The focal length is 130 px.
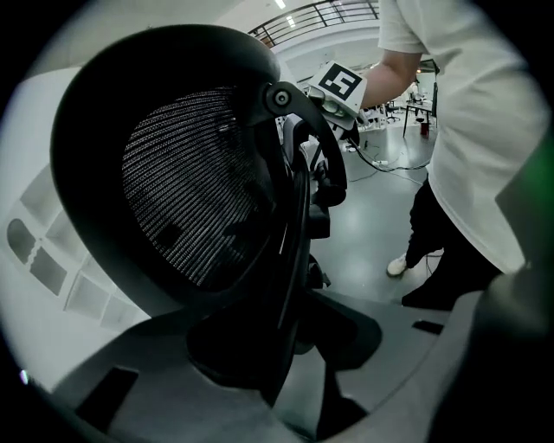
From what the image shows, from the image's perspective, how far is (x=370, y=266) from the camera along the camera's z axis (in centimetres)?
85.9

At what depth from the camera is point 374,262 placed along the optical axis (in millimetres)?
860

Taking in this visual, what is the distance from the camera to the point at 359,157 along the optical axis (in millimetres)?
1877

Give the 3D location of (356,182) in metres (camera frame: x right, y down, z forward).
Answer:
(1.021, -0.504, 1.538)

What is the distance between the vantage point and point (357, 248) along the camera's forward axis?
1008 millimetres

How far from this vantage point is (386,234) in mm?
945

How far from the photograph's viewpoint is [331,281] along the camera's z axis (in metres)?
0.940

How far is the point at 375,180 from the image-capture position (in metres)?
1.408

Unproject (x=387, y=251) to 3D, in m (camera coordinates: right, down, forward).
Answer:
(0.871, 0.244, 0.854)

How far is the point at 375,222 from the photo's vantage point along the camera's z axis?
1072 millimetres

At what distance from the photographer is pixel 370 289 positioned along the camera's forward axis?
29.56 inches
